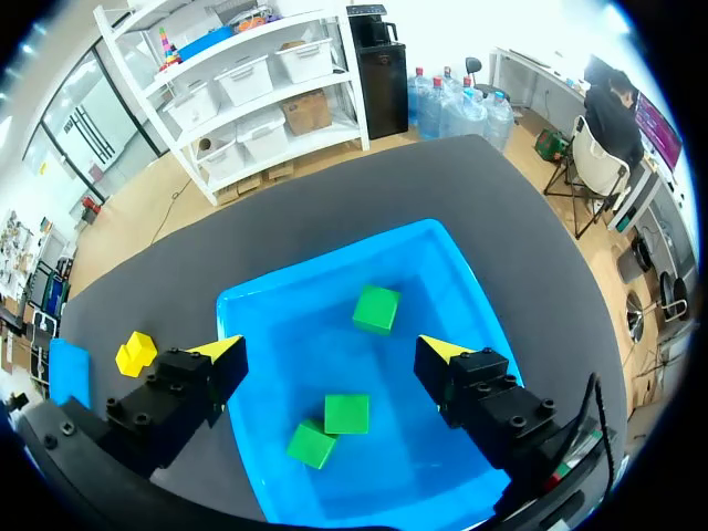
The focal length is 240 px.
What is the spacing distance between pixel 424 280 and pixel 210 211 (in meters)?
1.64

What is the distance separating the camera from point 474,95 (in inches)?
37.52

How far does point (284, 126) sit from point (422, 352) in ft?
5.45

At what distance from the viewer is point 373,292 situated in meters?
0.17

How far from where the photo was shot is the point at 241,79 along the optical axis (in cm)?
85.3

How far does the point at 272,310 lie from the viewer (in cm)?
17.5

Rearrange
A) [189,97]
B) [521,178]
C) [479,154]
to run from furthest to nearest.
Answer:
[189,97], [479,154], [521,178]

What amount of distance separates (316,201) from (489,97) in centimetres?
145.7

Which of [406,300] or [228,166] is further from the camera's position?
[228,166]

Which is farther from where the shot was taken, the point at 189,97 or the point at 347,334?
the point at 189,97

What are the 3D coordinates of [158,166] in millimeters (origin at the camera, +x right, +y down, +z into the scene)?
(-2375, -1206, 2192)

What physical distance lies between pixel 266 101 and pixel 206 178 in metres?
0.72

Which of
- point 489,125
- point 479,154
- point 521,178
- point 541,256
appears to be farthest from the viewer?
point 489,125

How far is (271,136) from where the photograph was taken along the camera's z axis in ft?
3.96

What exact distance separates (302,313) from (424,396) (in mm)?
123

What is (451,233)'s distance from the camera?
22.5 centimetres

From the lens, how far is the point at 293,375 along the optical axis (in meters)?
0.18

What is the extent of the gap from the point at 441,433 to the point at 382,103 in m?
1.62

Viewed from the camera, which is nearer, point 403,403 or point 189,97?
point 403,403

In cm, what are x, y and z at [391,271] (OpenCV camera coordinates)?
(4.0, 1.0, 18.1)

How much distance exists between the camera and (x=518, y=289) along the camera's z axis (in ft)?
0.60

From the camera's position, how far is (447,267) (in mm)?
145

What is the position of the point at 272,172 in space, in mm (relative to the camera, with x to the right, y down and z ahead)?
(-456, -583, 1454)
